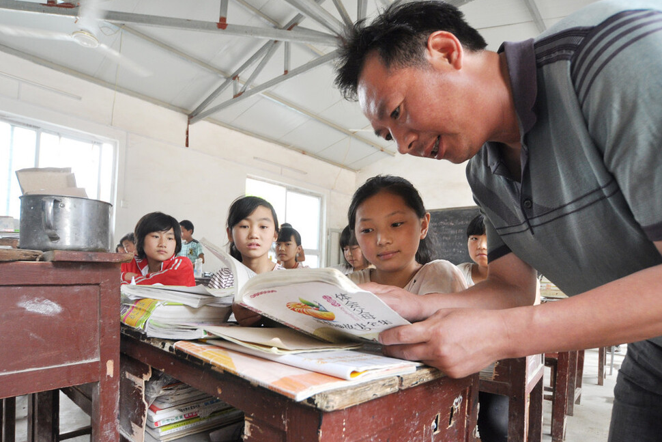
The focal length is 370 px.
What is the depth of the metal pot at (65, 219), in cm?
86.6
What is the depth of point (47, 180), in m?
0.970
